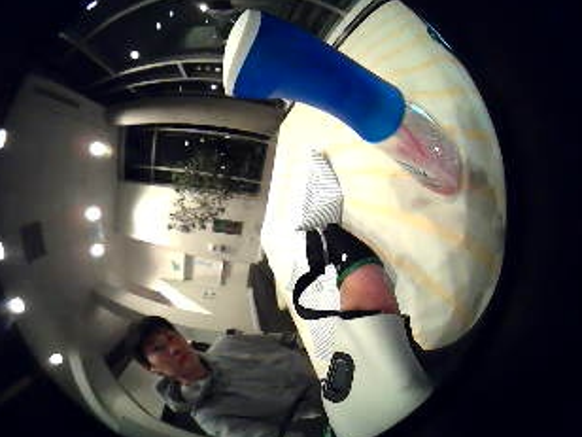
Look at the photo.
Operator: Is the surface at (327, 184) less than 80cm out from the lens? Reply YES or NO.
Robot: YES.
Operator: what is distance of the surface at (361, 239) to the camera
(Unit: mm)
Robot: The depth is 286mm.
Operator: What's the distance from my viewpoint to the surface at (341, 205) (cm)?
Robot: It's about 35.3cm away.
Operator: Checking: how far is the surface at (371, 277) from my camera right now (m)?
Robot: 0.206m, roughly.
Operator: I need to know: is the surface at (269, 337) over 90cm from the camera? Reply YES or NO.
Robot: NO.
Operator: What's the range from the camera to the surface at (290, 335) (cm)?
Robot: It's 62.8cm away.
